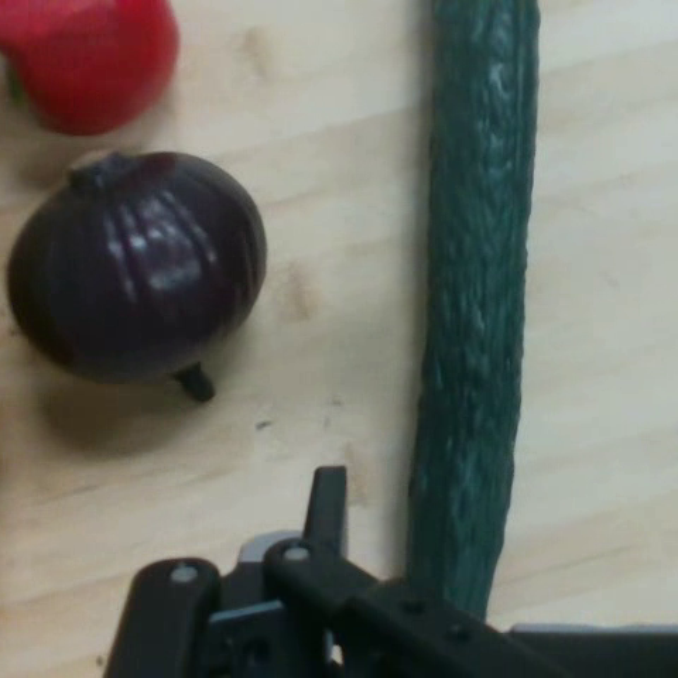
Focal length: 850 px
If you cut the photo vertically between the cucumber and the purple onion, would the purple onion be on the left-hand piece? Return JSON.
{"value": "yes"}
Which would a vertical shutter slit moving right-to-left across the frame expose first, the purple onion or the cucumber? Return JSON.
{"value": "the cucumber"}
